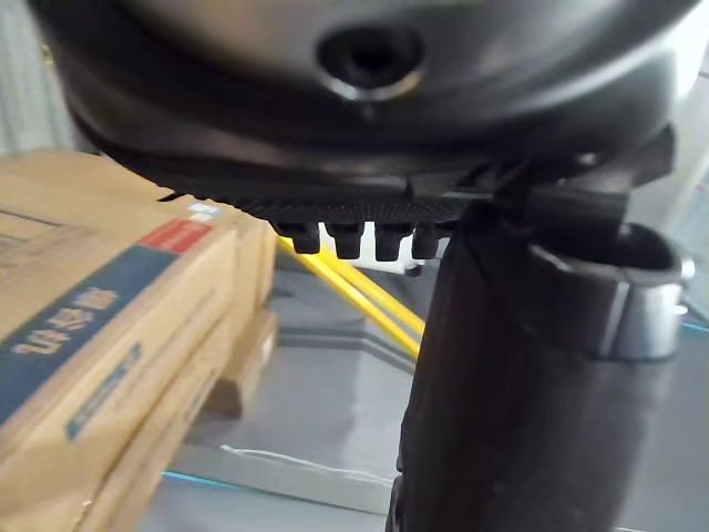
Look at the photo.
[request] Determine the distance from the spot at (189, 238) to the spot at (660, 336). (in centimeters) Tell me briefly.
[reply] Somewhere around 66.1 cm.
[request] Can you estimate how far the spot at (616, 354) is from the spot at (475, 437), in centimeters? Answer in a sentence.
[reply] My estimate is 2.6 cm.
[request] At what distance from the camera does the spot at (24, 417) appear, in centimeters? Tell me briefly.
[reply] Somewhere near 30.6 cm.
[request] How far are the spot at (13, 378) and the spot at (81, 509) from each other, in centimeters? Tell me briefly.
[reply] Best guess: 16.6 cm.
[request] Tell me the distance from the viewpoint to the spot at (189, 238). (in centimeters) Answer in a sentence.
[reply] I'd say 59.2 cm.
